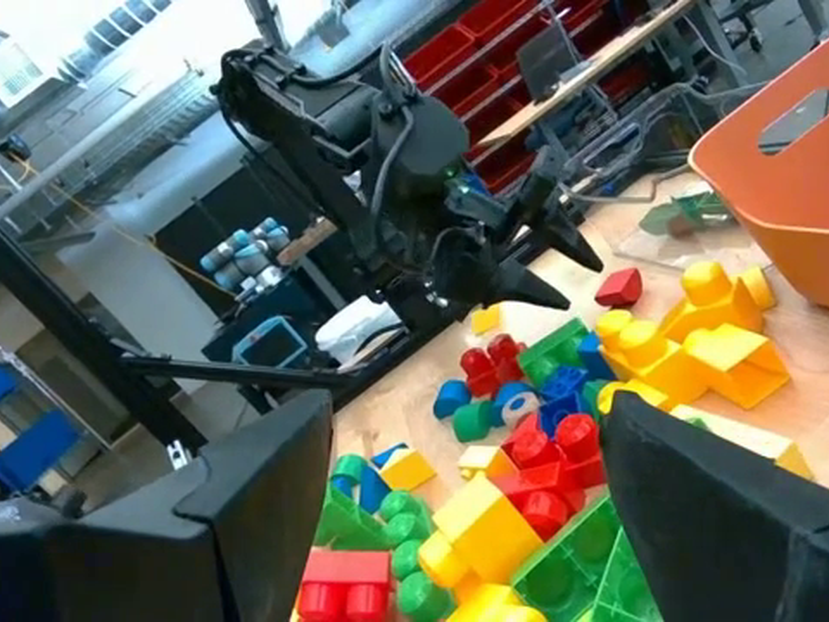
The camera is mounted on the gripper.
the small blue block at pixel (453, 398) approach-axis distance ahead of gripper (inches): 15.2
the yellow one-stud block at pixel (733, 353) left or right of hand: right
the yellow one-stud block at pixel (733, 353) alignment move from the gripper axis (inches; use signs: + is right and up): (6.7, -3.1)
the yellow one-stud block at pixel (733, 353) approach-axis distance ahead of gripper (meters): 0.197
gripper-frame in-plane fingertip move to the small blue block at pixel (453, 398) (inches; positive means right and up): (0.8, -8.4)
